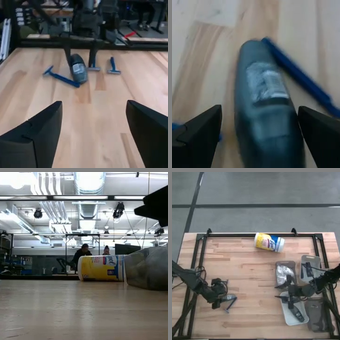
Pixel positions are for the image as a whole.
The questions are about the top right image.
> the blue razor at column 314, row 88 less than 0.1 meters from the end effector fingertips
Yep.
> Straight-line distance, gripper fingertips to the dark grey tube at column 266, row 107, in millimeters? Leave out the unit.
14
